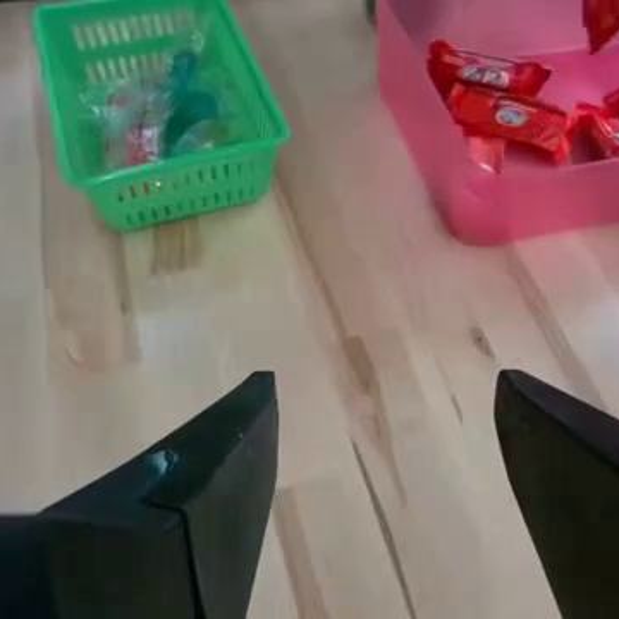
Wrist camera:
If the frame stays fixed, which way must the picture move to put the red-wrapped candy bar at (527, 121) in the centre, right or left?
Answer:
left
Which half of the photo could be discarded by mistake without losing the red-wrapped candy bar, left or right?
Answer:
left
